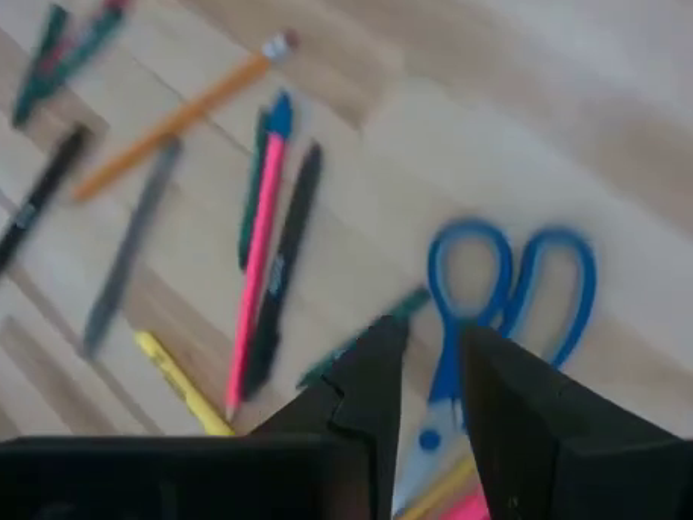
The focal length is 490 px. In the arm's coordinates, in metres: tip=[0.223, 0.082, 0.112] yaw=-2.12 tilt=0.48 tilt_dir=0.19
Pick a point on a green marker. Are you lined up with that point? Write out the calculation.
Green marker: at (413, 302)
Where the gripper would land: (496, 286)
Gap right in the image ≈ -0.040 m
Gap up in the image ≈ -0.009 m
Image right, in the arm's axes = (cos(yaw), sin(yaw)) = (cos(-2.12), sin(-2.12)) = (-0.522, -0.853)
Image up, in the arm's axes = (-sin(yaw), cos(yaw)) = (0.853, -0.522)
Move = gap right · image right + gap up · image up = -0.040 · (-0.522, -0.853) + (-0.009) · (0.853, -0.522) = (0.013, 0.039) m
New position = tip + move = (0.223, 0.082) + (0.013, 0.039) = (0.236, 0.121) m
Distance to move = √(0.013² + 0.039²) = 0.041 m
Lined up (within 0.02 m)? 0.041 ≥ 0.02, so no
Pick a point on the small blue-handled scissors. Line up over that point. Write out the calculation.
Small blue-handled scissors: at (510, 300)
Where the gripper would land: (496, 286)
Gap right in the image ≈ 0.007 m
Gap up in the image ≈ -0.006 m
Image right, in the arm's axes = (cos(yaw), sin(yaw)) = (cos(-2.12), sin(-2.12)) = (-0.522, -0.853)
Image up, in the arm's axes = (-sin(yaw), cos(yaw)) = (0.853, -0.522)
Move = gap right · image right + gap up · image up = 0.007 · (-0.522, -0.853) + (-0.006) · (0.853, -0.522) = (-0.009, -0.003) m
New position = tip + move = (0.223, 0.082) + (-0.009, -0.003) = (0.214, 0.079) m
Distance to move = √((-0.009)² + (-0.003)²) = 0.009 m
Lined up to begin with (within 0.02 m)? 0.009 < 0.02, so yes
